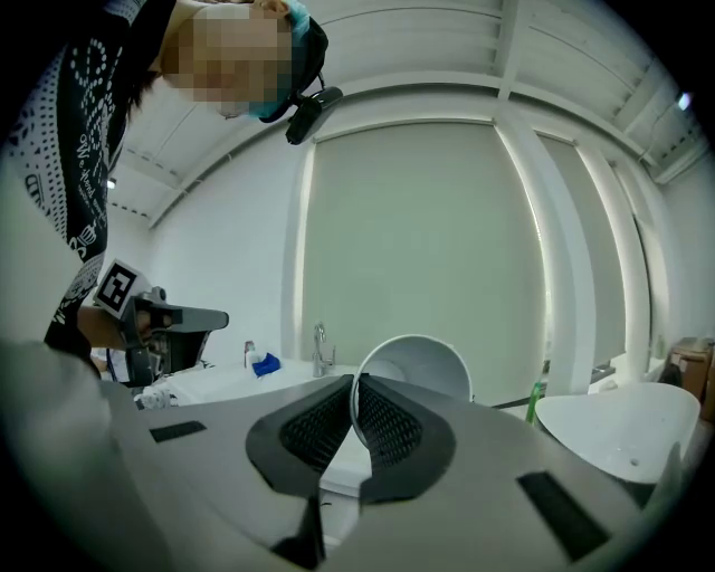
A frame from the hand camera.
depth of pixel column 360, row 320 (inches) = 37
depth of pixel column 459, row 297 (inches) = 32
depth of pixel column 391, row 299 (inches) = 36
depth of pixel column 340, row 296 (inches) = 39
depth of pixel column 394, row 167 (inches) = 39
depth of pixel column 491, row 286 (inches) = 31
